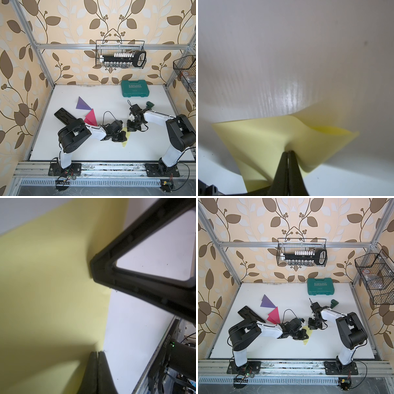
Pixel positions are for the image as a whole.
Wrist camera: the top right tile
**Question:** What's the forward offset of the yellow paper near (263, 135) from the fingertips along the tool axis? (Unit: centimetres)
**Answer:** Something like 0.8 centimetres.

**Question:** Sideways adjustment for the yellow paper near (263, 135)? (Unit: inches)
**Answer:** Looks like 0.8 inches to the left.

